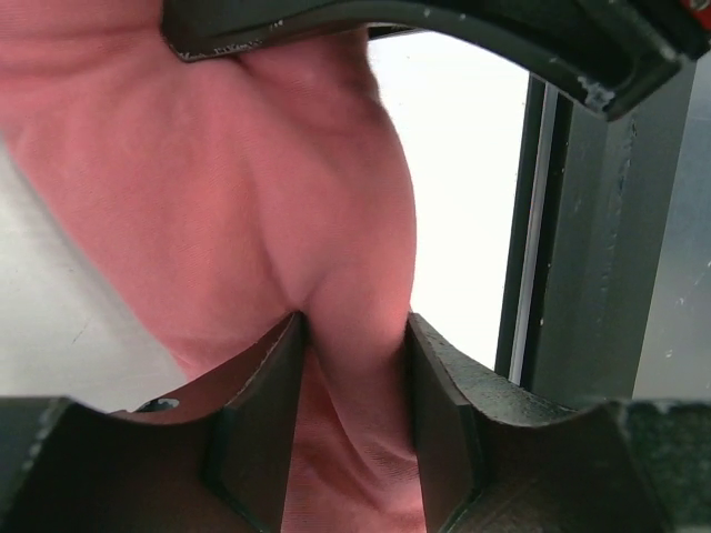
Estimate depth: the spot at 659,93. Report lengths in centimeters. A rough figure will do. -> 29
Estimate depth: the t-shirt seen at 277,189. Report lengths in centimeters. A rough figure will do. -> 13
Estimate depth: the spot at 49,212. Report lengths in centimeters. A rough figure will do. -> 13
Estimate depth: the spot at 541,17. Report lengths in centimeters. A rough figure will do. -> 6
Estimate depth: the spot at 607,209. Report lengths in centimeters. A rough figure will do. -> 29
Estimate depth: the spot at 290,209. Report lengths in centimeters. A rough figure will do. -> 13
